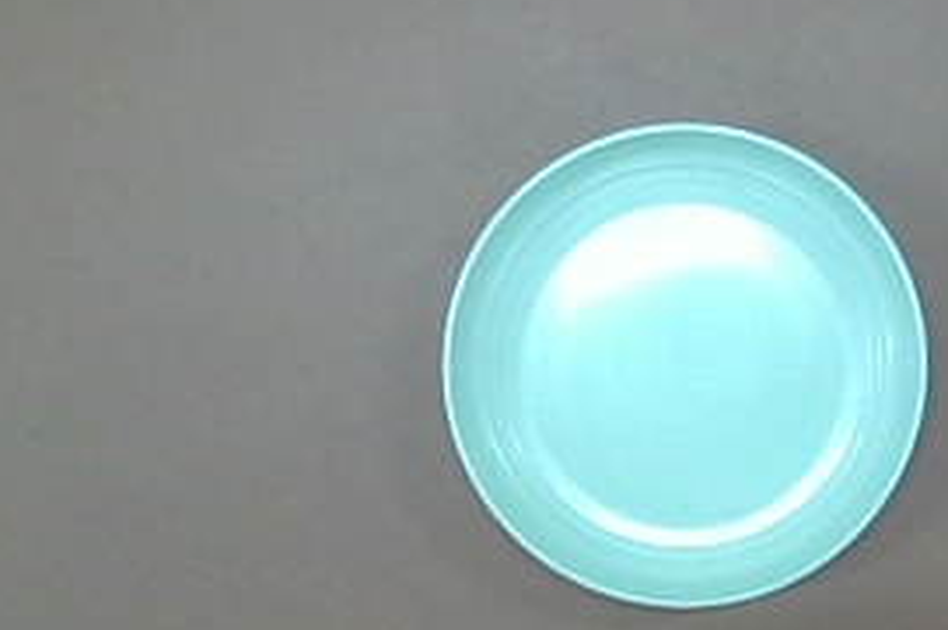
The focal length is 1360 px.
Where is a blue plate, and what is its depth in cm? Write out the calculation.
Pixel: (683, 323)
Endpoints: (685, 124), (685, 607)
Apparent span = 607 - 124 = 483 px
Actual span ≈ 19.9 cm
Distance = focal length × actual span / apparent span = 1360 × 19.9 / 483 = 56.0 cm
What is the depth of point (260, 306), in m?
0.581
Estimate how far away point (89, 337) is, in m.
0.584
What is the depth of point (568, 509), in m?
0.577
